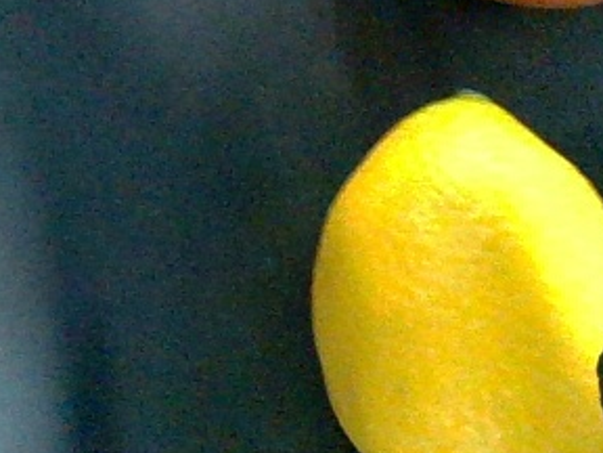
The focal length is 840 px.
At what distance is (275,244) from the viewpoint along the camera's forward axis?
21.0 centimetres

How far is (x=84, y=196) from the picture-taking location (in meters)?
0.198

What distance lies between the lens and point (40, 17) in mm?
209

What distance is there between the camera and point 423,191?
168 millimetres

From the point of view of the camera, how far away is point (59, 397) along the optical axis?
0.183m

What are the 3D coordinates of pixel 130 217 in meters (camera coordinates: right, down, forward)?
(-0.042, -0.002, 0.200)

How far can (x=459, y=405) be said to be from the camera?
16.0 cm

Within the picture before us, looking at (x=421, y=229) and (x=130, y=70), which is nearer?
(x=421, y=229)

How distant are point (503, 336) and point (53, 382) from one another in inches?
3.75

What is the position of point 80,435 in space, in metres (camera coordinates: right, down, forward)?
(-0.049, 0.046, 0.183)

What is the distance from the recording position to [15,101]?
0.200 metres

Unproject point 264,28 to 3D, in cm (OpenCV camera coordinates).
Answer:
(-1.0, -5.5, 23.0)

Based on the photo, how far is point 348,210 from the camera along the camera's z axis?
0.178 meters

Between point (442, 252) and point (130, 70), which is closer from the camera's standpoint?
point (442, 252)

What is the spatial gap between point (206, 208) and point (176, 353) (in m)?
0.037

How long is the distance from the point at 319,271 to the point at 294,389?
0.036 meters

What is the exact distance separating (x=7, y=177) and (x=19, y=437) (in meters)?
0.061

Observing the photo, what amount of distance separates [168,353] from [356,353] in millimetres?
48

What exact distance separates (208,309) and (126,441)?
0.036 metres

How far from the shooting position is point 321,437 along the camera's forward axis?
203mm
